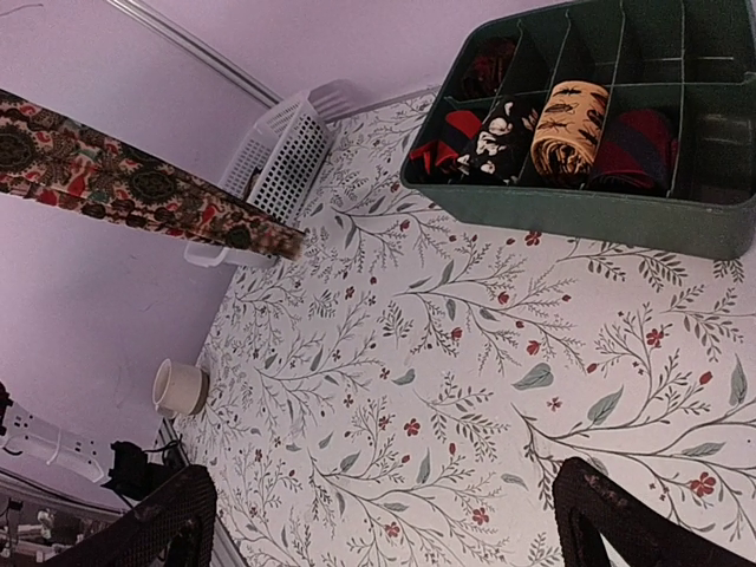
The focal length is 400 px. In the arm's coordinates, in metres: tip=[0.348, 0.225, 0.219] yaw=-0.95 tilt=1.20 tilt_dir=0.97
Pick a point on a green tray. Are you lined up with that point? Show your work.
Green tray: pixel (704, 71)
Going straight down, the gripper lands at: (592, 490)
Gap right in the picture ≈ 0.232 m
Gap up in the picture ≈ 0.283 m
Picture right, in the arm's axes = (cos(yaw), sin(yaw)) = (cos(-0.95), sin(-0.95)) = (0.582, -0.813)
Picture up, in the arm's axes = (-sin(yaw), cos(yaw)) = (0.813, 0.582)
Move = gap right · picture right + gap up · picture up = 0.232 · (0.582, -0.813) + 0.283 · (0.813, 0.582) = (0.365, -0.024) m
New position = tip + move = (0.348, 0.225) + (0.365, -0.024) = (0.713, 0.201) m
Distance to move = √(0.365² + (-0.024)²) = 0.366 m
Lined up (within 0.02 m)? 0.366 ≥ 0.02, so no
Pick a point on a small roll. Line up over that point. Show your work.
Small roll: pixel (568, 130)
Going straight down, the gripper lands at: (592, 490)
Gap right in the picture ≈ 0.077 m (measured in the arm's xy plane; from this camera angle, the point appears left of the landing spot)
Gap up in the picture ≈ 0.218 m
Picture right, in the arm's axes = (cos(yaw), sin(yaw)) = (cos(-0.95), sin(-0.95)) = (0.582, -0.813)
Picture up, in the arm's axes = (-sin(yaw), cos(yaw)) = (0.813, 0.582)
Move = gap right · picture right + gap up · picture up = 0.077 · (0.582, -0.813) + 0.218 · (0.813, 0.582) = (0.222, 0.064) m
New position = tip + move = (0.348, 0.225) + (0.222, 0.064) = (0.570, 0.289) m
Distance to move = √(0.222² + 0.064²) = 0.231 m
Lined up already (within 0.02 m)? 0.231 ≥ 0.02, so no
